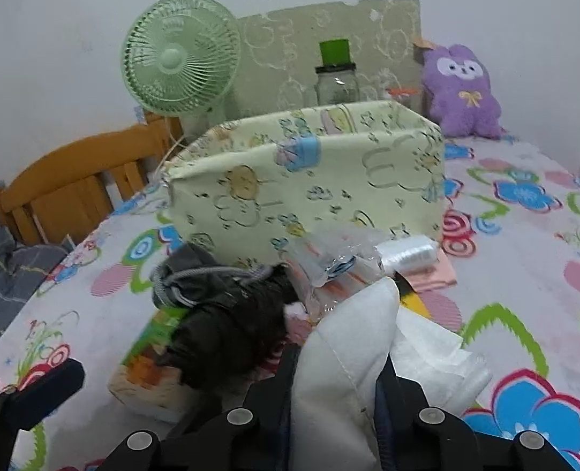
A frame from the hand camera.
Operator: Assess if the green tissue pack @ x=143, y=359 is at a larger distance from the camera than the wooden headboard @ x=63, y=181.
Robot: nope
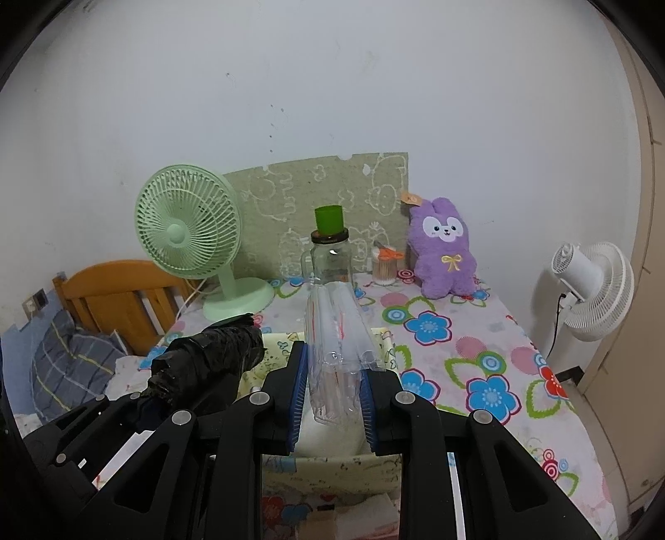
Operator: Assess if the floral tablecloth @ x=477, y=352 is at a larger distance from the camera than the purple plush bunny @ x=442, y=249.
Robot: nope
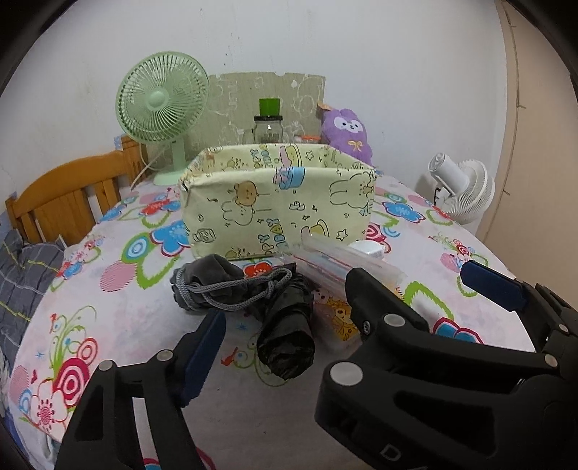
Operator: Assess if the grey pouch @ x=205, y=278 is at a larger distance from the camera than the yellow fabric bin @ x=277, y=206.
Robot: nope
